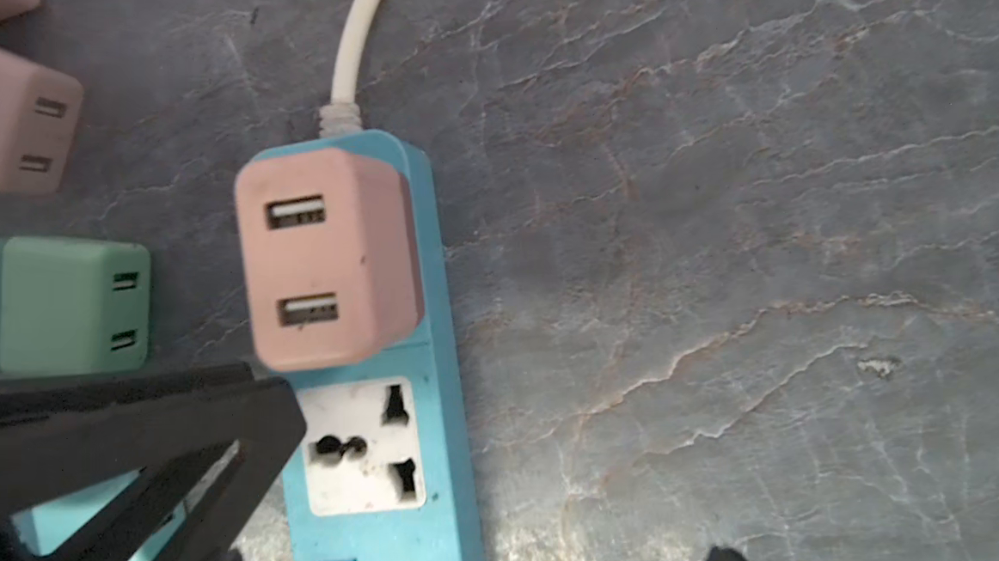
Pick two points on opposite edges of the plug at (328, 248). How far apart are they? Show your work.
Physical size ≈ 4.0 cm
Edge pixels: (315, 150), (345, 365)
Apparent size = √((345 − 315)² + (365 − 150)²) = 217 px
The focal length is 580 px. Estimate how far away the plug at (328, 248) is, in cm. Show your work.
Distance from the camera = focal length × physical size / apparent size = 580 × 4.0 / 217 = 10.7 cm
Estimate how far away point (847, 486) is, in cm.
17.2
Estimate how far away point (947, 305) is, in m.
0.167
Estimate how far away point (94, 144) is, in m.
0.203
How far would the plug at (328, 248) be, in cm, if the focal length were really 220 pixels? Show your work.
Distance from the camera = focal length × physical size / apparent size = 220 × 4.0 / 217 = 4.1 cm
